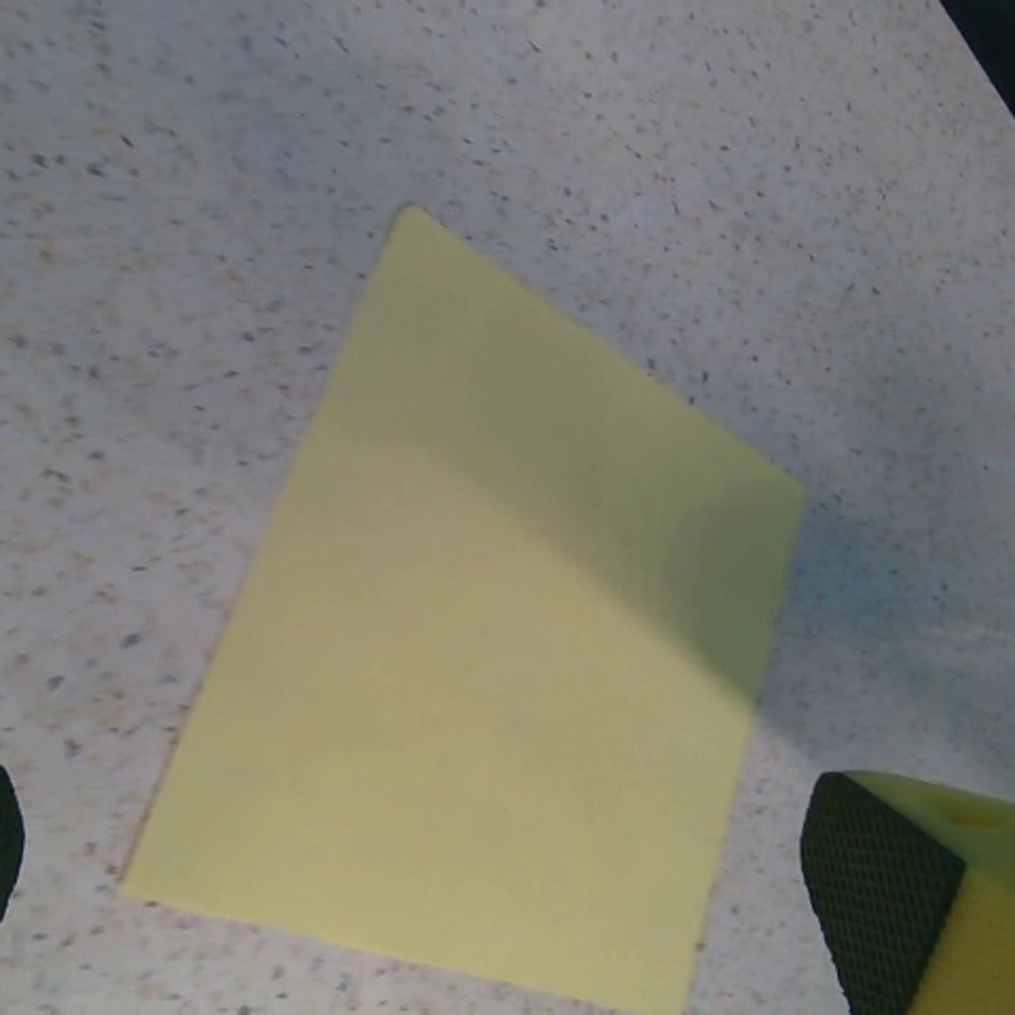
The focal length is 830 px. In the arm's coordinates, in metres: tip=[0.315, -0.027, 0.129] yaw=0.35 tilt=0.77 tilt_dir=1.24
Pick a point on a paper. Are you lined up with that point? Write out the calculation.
Paper: at (462, 751)
Where the gripper would land, going straight down: (151, 693)
Gap right in the image ≈ 0.089 m
Gap up in the image ≈ -0.022 m
Image right, in the arm's axes = (cos(yaw), sin(yaw)) = (cos(0.35), sin(0.35)) = (0.939, 0.343)
Image up, in the arm's axes = (-sin(yaw), cos(yaw)) = (-0.343, 0.939)
Move = gap right × image right + gap up × image up = 0.089 × (0.939, 0.343) + (-0.022) × (-0.343, 0.939) = (0.091, 0.010) m
New position = tip + move = (0.315, -0.027) + (0.091, 0.010) = (0.406, -0.017) m
Distance to move = √(0.091² + 0.010²) = 0.092 m
Lined up (within 0.02 m)? 0.092 ≥ 0.02, so no
